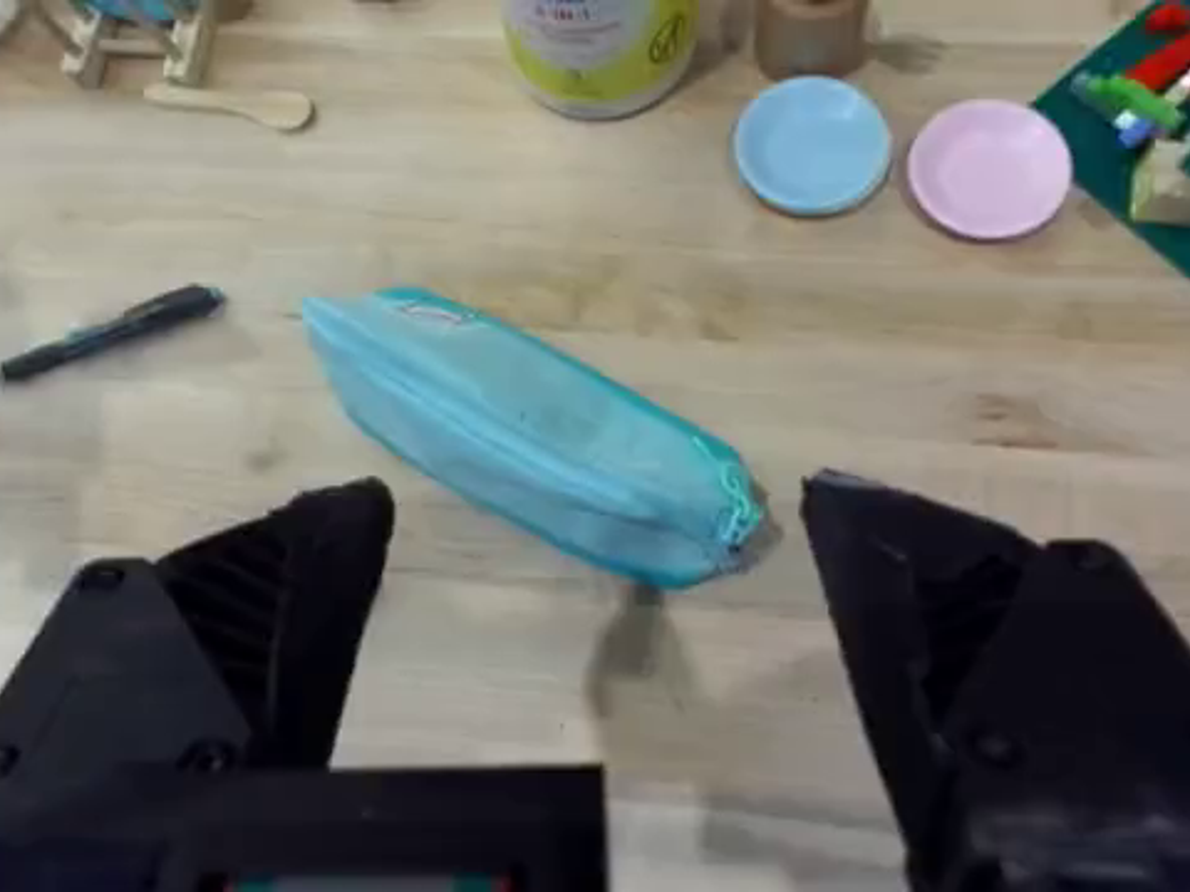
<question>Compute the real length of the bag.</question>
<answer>9.4 in</answer>
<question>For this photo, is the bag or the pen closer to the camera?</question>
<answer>The bag</answer>
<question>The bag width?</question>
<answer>3.2 in</answer>
